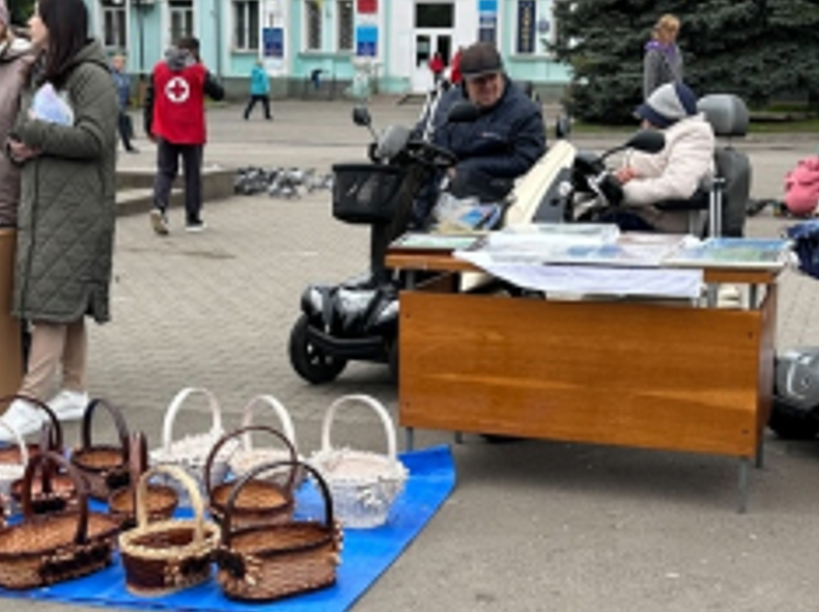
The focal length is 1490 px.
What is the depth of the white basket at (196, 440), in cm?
536.3
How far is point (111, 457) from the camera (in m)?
5.520
